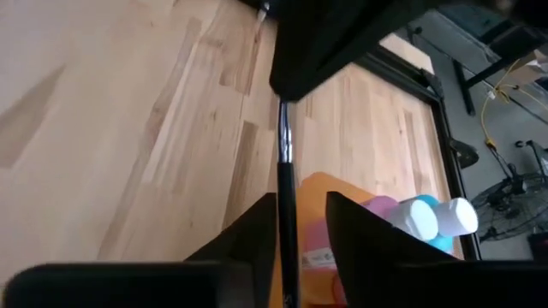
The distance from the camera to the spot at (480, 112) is 3.00 m.
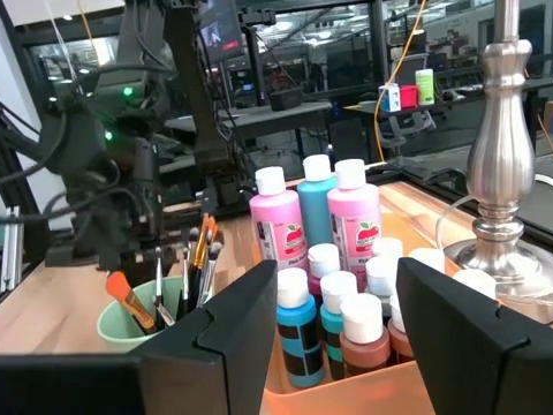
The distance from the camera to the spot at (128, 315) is 0.30 m.
